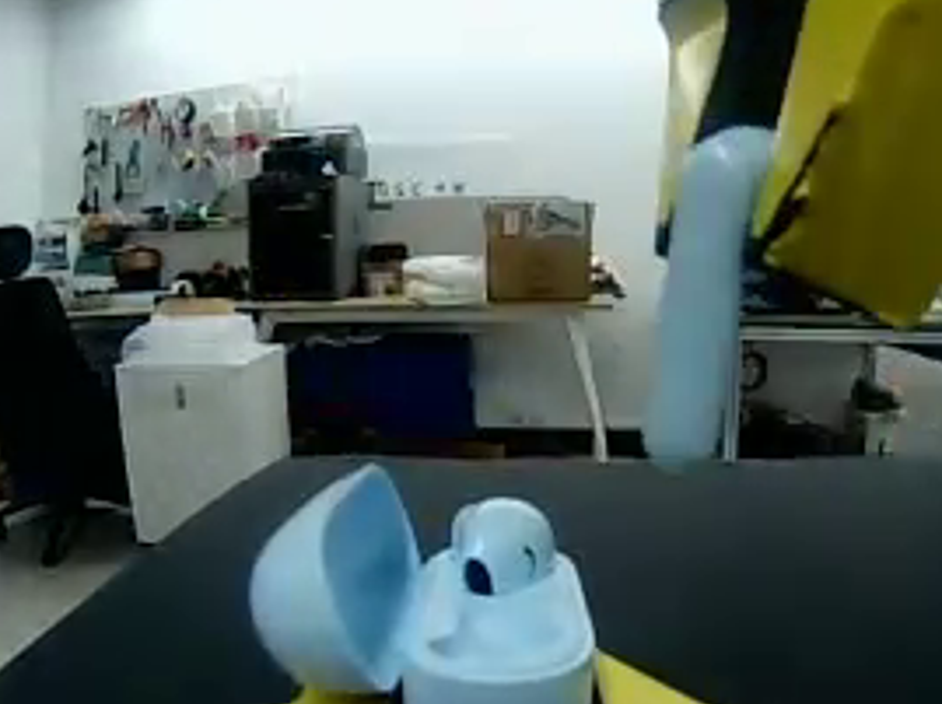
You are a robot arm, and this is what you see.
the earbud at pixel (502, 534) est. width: 1.5 centimetres
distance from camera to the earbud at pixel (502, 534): 10.4 centimetres
